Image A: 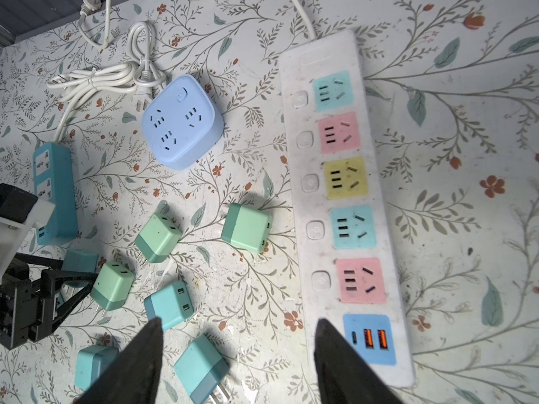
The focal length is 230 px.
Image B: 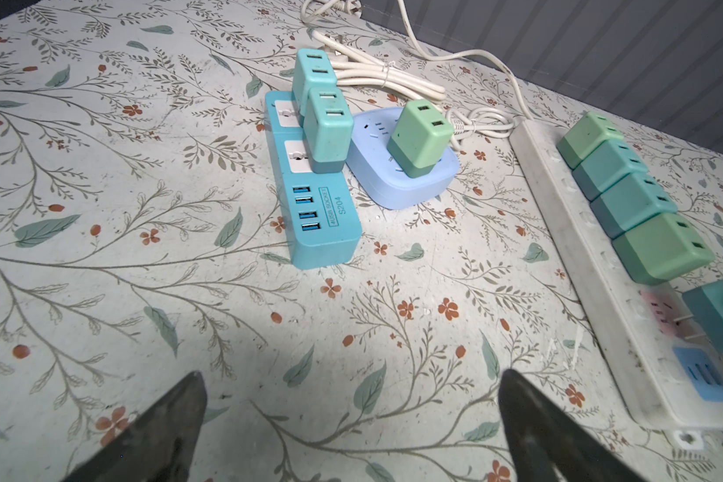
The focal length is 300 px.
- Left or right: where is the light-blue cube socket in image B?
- Right.
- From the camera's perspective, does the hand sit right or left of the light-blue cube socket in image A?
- Right.
